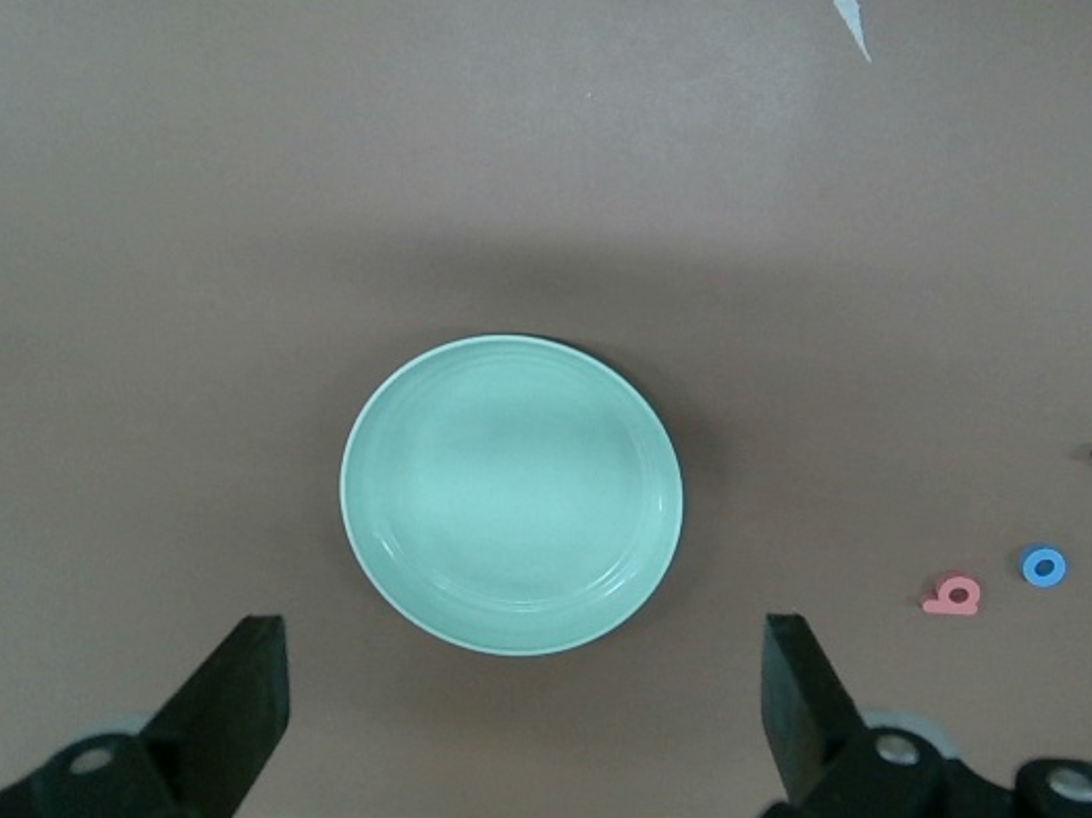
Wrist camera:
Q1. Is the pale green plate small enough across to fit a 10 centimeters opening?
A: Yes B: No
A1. B: No

